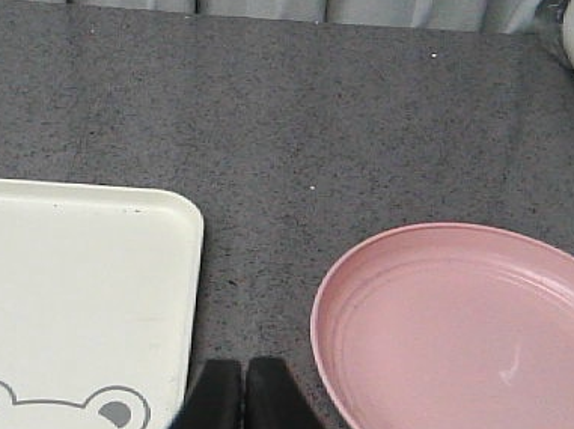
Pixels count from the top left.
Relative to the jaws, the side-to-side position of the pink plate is 14 cm to the right.
